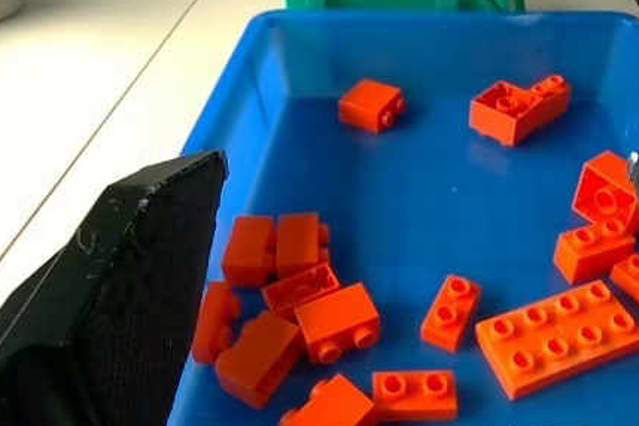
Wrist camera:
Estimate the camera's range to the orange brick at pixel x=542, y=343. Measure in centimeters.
22.1 centimeters
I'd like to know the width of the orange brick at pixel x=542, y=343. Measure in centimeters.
2.9 centimeters
